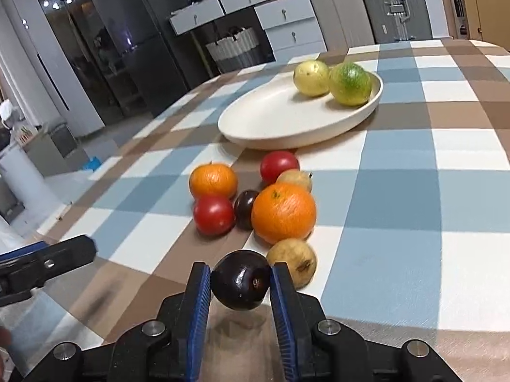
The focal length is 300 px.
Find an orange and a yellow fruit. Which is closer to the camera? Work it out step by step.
Orange: at (285, 208), depth ≈ 17.9 cm
Yellow fruit: at (296, 252), depth ≈ 15.5 cm
Depths: 15.5 < 17.9
Answer: yellow fruit
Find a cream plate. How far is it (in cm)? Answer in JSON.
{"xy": [274, 116], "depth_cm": 36.2}
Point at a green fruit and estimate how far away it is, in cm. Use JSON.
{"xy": [349, 79], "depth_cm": 28.4}
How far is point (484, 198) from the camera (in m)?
0.151
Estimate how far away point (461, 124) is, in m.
0.218
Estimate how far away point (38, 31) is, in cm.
230.0
